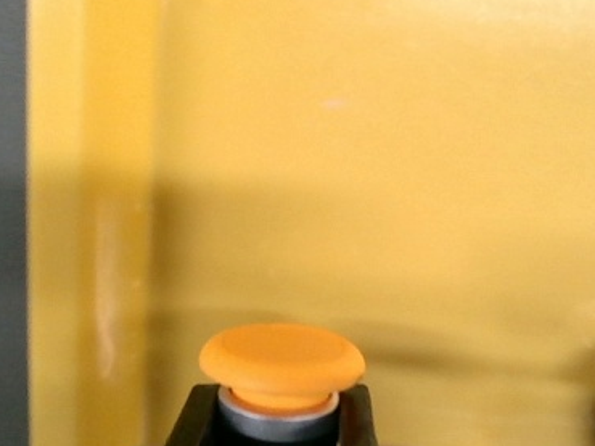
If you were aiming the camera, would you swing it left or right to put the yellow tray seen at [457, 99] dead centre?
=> right
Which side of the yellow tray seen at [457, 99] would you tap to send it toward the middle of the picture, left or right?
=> right
